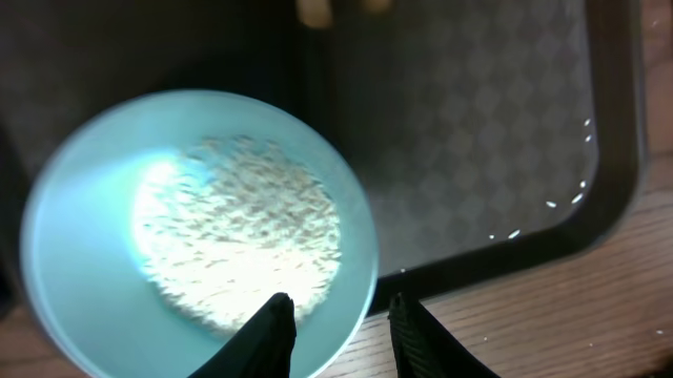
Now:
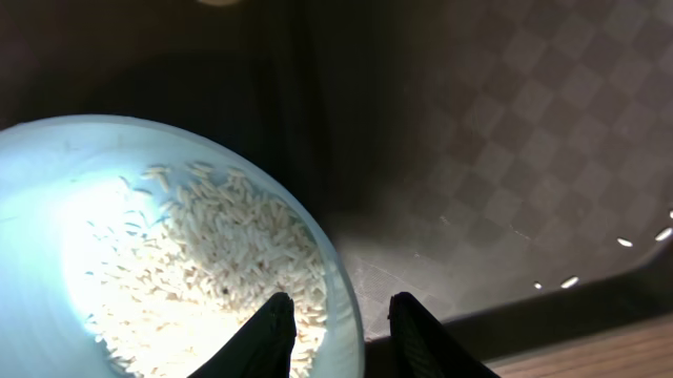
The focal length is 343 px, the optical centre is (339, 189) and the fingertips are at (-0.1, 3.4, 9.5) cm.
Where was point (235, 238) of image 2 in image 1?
[271, 195]
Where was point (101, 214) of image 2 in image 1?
[159, 178]
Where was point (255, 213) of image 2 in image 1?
[285, 176]
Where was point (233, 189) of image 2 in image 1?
[269, 158]
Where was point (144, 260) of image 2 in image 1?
[196, 213]
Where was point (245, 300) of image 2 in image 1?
[280, 240]
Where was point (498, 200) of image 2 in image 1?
[463, 171]
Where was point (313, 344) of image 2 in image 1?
[329, 275]
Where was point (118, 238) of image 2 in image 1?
[174, 196]
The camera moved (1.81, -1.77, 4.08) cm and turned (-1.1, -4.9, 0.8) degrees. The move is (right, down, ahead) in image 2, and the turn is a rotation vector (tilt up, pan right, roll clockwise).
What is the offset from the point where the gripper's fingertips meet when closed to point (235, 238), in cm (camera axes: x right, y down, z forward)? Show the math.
Match in image 1: (271, 195)
Lens distortion: small
Corrected for the turn = (271, 195) rotated by (1.1, 4.9, -0.8) degrees = (301, 189)
Parallax in x = 301 - 235 = 66 px
Pixels from centre = 301 - 339 = -38 px
Depth = (focal length × move right - pixels from centre × move ahead) / parallax = (343 × 1.81 - (-38) × 4.08) / 66 = (620.83 - (-155.04)) / 66 = 775.87 / 66 = 11.8 cm
Right of the camera = (x - centre x) × depth / focal length = (235 - 339) × 11.8 / 343 = -3.6 cm
Down from the camera = (y - centre y) × depth / focal length = (238 - 189) × 11.8 / 343 = 1.7 cm
Offset = (right, down, depth) - fingertips = (-3.6, 1.7, 11.8) - (-0.1, 3.4, 9.5) = (-3.5, -1.7, 2.3) cm
Would the fingertips close on that exact spot? no
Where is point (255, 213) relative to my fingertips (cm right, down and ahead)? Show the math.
Match in image 1: (285, 176)
Lens distortion: small
Corrected for the turn = (285, 176) rotated by (1.1, 4.9, -0.8) degrees = (314, 170)
Parallax in x = 314 - 255 = 59 px
Pixels from centre = 314 - 339 = -25 px
Depth = (focal length × move right - pixels from centre × move ahead) / parallax = (343 × 1.81 - (-25) × 4.08) / 59 = (620.83 - (-102)) / 59 = 722.83 / 59 = 12.3 cm
Right of the camera = (x - centre x) × depth / focal length = (255 - 339) × 12.3 / 343 = -3.0 cm
Down from the camera = (y - centre y) × depth / focal length = (213 - 189) × 12.3 / 343 = 0.9 cm
Offset = (right, down, depth) - fingertips = (-3.0, 0.9, 12.3) - (-0.1, 3.4, 9.5) = (-2.9, -2.5, 2.8) cm
Would the fingertips close on that exact spot? no
